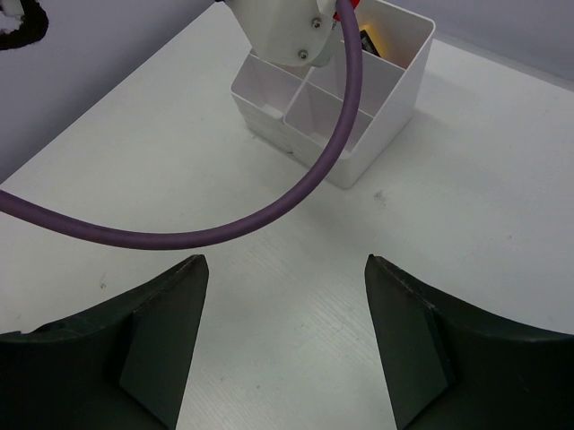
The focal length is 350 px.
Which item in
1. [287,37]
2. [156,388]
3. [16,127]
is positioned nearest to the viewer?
[156,388]

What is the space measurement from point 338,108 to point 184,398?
0.349 meters

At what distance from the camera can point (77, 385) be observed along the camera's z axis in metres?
0.061

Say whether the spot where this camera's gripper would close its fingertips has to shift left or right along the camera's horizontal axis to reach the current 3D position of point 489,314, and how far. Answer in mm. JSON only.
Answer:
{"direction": "right", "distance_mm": 48}

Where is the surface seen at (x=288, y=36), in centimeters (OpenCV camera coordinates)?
(0.2, -9.5, 18.9)

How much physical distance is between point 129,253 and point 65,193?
164 millimetres

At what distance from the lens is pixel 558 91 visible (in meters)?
0.430

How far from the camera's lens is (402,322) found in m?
0.100

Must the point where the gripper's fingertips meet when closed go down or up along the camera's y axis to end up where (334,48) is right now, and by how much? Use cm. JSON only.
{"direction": "up", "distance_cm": 11.6}

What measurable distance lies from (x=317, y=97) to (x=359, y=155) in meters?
0.085

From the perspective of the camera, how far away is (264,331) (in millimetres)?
376

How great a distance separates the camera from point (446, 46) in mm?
499

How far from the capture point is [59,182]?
53.3cm

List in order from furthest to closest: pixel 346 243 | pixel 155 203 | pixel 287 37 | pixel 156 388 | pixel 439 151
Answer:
1. pixel 155 203
2. pixel 439 151
3. pixel 346 243
4. pixel 287 37
5. pixel 156 388

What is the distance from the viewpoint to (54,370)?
0.055 metres

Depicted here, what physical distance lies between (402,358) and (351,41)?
0.125 meters

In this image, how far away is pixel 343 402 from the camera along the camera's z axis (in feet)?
1.093

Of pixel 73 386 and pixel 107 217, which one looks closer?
pixel 73 386

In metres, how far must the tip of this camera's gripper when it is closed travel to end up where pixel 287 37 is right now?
0.123

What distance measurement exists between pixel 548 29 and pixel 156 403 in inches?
22.32

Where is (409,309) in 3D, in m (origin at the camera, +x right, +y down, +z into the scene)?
(0.033, 0.025, 0.094)

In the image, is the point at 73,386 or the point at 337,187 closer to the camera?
the point at 73,386

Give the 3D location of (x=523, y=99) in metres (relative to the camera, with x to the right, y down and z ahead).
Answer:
(0.300, -0.143, 0.437)

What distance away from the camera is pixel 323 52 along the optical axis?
0.201 metres

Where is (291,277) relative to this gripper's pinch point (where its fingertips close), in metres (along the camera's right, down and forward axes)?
(0.009, 0.051, 0.248)

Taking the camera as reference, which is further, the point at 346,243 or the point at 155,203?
the point at 155,203

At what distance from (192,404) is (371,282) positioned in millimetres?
306
